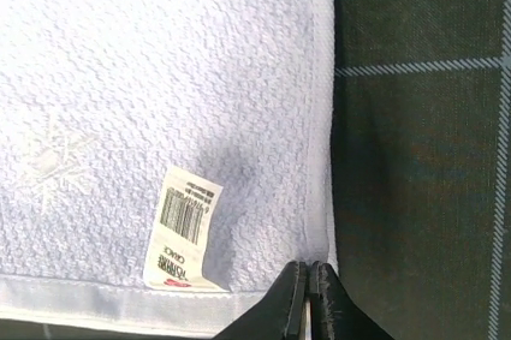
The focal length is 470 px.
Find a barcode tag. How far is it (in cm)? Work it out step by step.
Pixel: (188, 201)
Edge pixels: (183, 170), (183, 291)
Size in the image = 291 - 170 = 121 px
Physical size ≈ 4.0 cm
Depth = focal length * physical size / size in the image = 470 * 4.0 / 121 = 15.5 cm
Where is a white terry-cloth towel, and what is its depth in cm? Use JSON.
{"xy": [100, 60], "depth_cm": 17.3}
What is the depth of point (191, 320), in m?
0.200
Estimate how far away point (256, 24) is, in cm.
16.0
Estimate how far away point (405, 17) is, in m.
0.152
